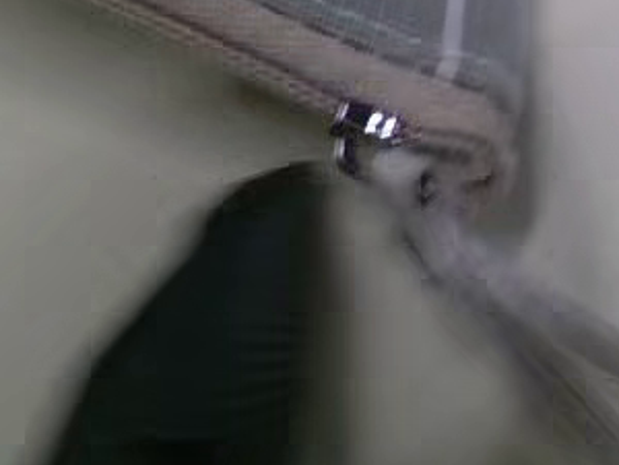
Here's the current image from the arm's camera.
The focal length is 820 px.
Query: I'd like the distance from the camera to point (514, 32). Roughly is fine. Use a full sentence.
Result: Point (514, 32) is at a depth of 10 centimetres.
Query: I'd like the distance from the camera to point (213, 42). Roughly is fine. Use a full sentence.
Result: Point (213, 42) is at a depth of 9 centimetres.
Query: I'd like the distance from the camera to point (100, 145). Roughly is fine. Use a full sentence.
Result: Point (100, 145) is at a depth of 10 centimetres.
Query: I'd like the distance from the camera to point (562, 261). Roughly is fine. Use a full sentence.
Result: Point (562, 261) is at a depth of 10 centimetres.
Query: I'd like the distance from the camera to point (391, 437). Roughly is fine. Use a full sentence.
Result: Point (391, 437) is at a depth of 9 centimetres.
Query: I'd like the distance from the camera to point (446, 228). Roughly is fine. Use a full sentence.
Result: Point (446, 228) is at a depth of 10 centimetres.
